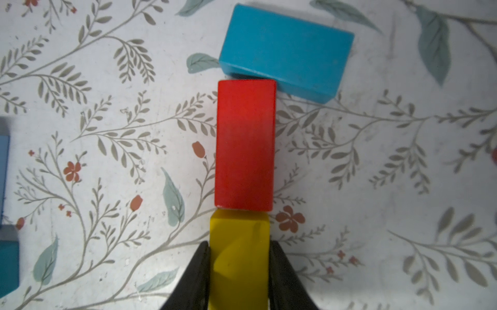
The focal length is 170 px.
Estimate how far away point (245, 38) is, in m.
0.09
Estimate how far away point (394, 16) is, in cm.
9.2
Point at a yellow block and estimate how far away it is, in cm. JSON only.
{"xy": [239, 234], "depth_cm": 8.2}
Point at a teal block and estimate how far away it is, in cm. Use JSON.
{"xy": [284, 51], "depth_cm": 8.5}
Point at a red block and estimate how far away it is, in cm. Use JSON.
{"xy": [245, 144], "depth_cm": 8.7}
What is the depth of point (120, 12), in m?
0.11
